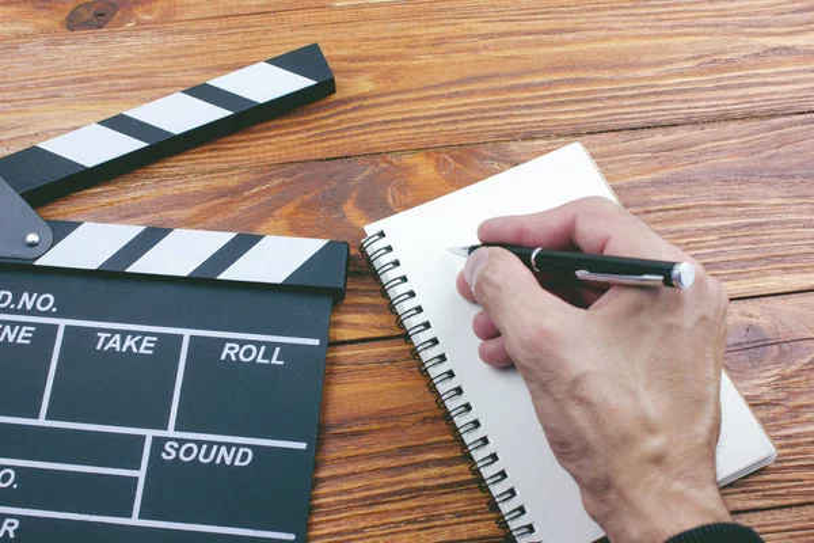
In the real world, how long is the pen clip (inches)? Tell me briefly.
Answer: 1.8 in.
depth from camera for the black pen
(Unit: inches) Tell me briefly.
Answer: 20.6 in from the camera.
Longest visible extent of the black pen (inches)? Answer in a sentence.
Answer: I make the black pen about 5.2 in.
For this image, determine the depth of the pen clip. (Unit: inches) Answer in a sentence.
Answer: It's about 20.3 in away.
